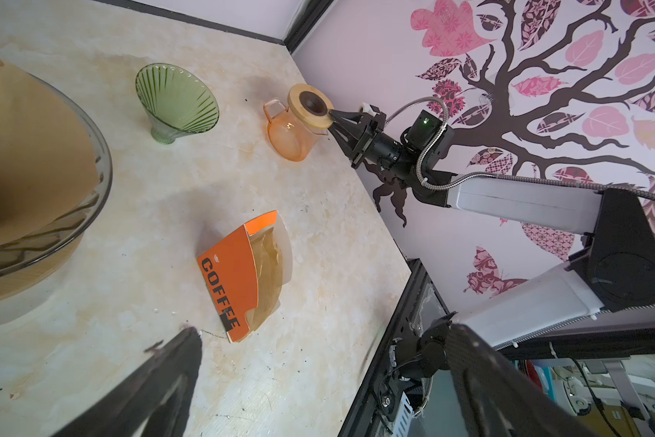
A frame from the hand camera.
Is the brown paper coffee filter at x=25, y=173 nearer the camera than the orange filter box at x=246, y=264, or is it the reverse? the brown paper coffee filter
